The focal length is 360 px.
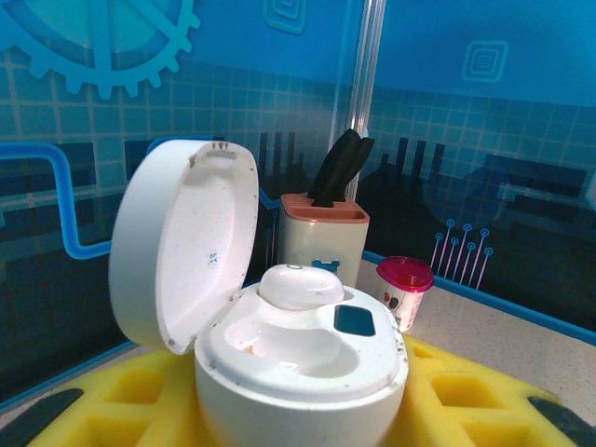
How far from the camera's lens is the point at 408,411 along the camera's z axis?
6.3 cm

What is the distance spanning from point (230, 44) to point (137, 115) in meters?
0.20

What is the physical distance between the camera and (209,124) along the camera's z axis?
0.58 m

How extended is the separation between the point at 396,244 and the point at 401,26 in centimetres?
50.9

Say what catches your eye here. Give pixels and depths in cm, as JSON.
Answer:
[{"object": "seated earbud", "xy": [300, 284], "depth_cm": 8.5}]

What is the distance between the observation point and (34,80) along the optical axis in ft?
1.24

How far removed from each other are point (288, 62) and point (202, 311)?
0.68m

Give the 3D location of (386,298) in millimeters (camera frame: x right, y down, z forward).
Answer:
(152, 130, 625)

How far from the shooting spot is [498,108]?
2.384 ft

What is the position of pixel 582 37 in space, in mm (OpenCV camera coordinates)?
(499, -325, 631)

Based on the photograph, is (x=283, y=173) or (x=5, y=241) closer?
(x=5, y=241)

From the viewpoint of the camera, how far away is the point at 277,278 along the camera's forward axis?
0.09 metres

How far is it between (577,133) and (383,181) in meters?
0.40

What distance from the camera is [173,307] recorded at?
71mm

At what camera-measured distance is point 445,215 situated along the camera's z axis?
0.84 meters

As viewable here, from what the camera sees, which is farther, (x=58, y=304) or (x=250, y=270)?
(x=250, y=270)

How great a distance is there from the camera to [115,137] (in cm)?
46.2

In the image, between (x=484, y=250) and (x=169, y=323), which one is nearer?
(x=169, y=323)
